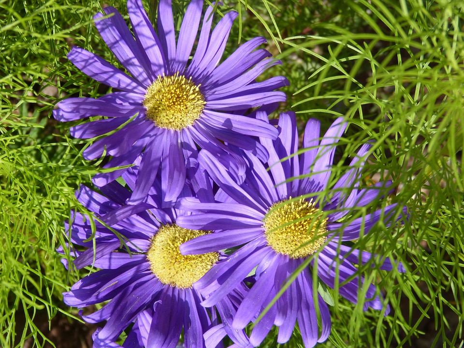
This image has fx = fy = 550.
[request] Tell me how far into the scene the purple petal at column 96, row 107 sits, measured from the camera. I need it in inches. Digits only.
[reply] 4.4
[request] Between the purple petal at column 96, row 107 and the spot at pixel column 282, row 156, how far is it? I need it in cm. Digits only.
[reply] 4.1
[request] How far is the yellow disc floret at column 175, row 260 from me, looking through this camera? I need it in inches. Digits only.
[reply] 5.0
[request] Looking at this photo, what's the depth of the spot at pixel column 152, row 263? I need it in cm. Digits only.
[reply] 13.0
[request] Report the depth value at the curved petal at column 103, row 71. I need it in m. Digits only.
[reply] 0.116
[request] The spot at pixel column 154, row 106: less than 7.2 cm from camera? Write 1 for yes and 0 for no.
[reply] 0
